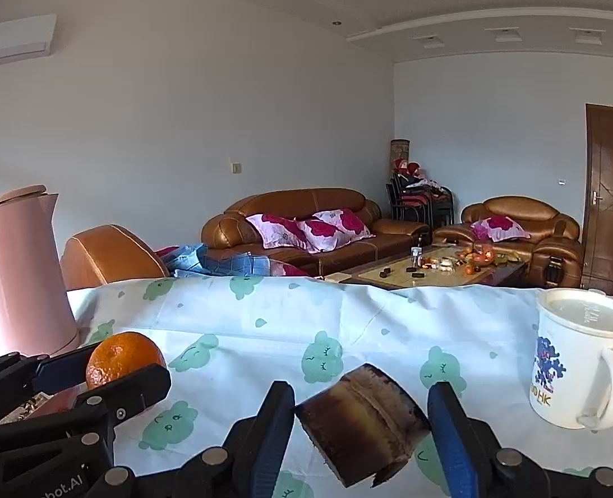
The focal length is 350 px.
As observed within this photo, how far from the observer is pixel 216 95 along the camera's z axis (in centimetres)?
277.3

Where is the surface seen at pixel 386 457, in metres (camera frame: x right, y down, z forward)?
(0.024, 0.065, 0.092)

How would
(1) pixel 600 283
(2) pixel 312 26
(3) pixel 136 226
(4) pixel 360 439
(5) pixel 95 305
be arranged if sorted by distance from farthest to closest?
(2) pixel 312 26
(1) pixel 600 283
(3) pixel 136 226
(5) pixel 95 305
(4) pixel 360 439

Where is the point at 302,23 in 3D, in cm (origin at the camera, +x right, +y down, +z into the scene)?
(-15.4, -253.9, 327.2)

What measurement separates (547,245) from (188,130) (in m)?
3.324

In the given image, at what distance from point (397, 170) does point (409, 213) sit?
66.2 centimetres

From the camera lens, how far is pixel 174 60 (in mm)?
2440

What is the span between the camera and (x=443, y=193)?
401.4 centimetres

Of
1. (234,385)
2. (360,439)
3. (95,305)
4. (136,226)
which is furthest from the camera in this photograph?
(136,226)

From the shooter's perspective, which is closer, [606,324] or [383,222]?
[606,324]

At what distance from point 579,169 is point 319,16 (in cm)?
337.8

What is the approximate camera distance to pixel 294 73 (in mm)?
3324

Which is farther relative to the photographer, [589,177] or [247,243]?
[589,177]

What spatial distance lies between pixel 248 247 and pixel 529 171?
3.264 meters

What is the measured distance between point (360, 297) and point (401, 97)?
188.74 inches

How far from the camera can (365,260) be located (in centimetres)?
278.4

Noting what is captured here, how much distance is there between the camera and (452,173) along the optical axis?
4.085 m

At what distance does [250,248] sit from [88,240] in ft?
4.187

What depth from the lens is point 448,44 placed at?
3.520 metres

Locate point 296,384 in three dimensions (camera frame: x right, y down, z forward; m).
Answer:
(-0.012, 0.125, 0.302)

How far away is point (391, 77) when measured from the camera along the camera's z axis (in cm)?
441.6

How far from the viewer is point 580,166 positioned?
9.638 feet

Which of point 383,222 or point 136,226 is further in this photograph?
point 383,222
